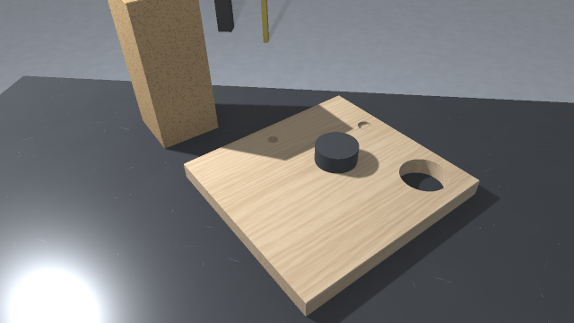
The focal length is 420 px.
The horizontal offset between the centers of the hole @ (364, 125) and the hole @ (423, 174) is 3.7 inches.
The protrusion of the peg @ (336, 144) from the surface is 0.7 inches.
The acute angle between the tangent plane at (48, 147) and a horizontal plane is 0°.
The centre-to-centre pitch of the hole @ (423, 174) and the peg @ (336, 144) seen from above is 3.4 inches.
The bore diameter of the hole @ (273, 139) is 0.5 inches.
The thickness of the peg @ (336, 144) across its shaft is 1.7 inches.
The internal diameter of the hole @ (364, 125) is 0.6 inches.
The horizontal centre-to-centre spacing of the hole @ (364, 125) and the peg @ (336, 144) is 2.7 inches.
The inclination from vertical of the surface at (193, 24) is 0°.
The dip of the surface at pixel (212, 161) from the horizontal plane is 0°.
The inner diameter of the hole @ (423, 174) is 1.8 inches.
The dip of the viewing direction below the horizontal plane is 40°.
